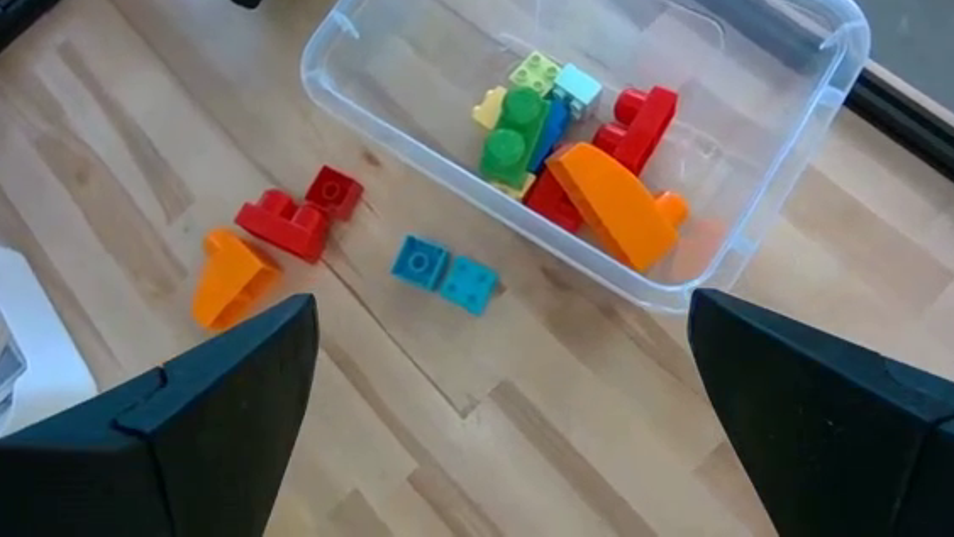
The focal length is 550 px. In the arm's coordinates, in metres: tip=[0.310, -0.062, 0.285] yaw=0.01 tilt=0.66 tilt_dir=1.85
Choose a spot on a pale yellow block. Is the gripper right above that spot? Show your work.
Pale yellow block: pixel (488, 110)
Spot straight below the gripper: (566, 371)
Error right in the picture ≈ -0.046 m
Error up in the picture ≈ 0.185 m
Picture right, in the arm's axes = (cos(yaw), sin(yaw)) = (cos(0.01), sin(0.01)) = (1.000, 0.010)
Picture up, in the arm's axes = (-sin(yaw), cos(yaw)) = (-0.010, 1.000)
Move = error right × picture right + error up × picture up = -0.046 × (1.000, 0.010) + 0.185 × (-0.010, 1.000) = (-0.048, 0.185) m
Goal = tip + move = (0.310, -0.062) + (-0.048, 0.185) = (0.262, 0.123) m
Distance to move = √((-0.048)² + 0.185²) = 0.191 m
Lined up (within 0.02 m)? 0.191 ≥ 0.02, so no
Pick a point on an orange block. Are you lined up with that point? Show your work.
Orange block: pixel (634, 221)
Spot straight below the gripper: (566, 371)
Error right in the picture ≈ 0.050 m
Error up in the picture ≈ 0.094 m
Picture right, in the arm's axes = (cos(yaw), sin(yaw)) = (cos(0.01), sin(0.01)) = (1.000, 0.010)
Picture up, in the arm's axes = (-sin(yaw), cos(yaw)) = (-0.010, 1.000)
Move = error right × picture right + error up × picture up = 0.050 × (1.000, 0.010) + 0.094 × (-0.010, 1.000) = (0.049, 0.095) m
Goal = tip + move = (0.310, -0.062) + (0.049, 0.095) = (0.359, 0.033) m
Distance to move = √(0.049² + 0.095²) = 0.107 m
Lined up (within 0.02 m)? 0.107 ≥ 0.02, so no
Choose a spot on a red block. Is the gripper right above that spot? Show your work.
Red block: pixel (288, 224)
Spot straight below the gripper: (566, 371)
Error right in the picture ≈ -0.198 m
Error up in the picture ≈ 0.106 m
Picture right, in the arm's axes = (cos(yaw), sin(yaw)) = (cos(0.01), sin(0.01)) = (1.000, 0.010)
Picture up, in the arm's axes = (-sin(yaw), cos(yaw)) = (-0.010, 1.000)
Move = error right × picture right + error up × picture up = -0.198 × (1.000, 0.010) + 0.106 × (-0.010, 1.000) = (-0.199, 0.104) m
Goal = tip + move = (0.310, -0.062) + (-0.199, 0.104) = (0.111, 0.042) m
Distance to move = √((-0.199)² + 0.104²) = 0.225 m
Lined up (within 0.02 m)? 0.225 ≥ 0.02, so no
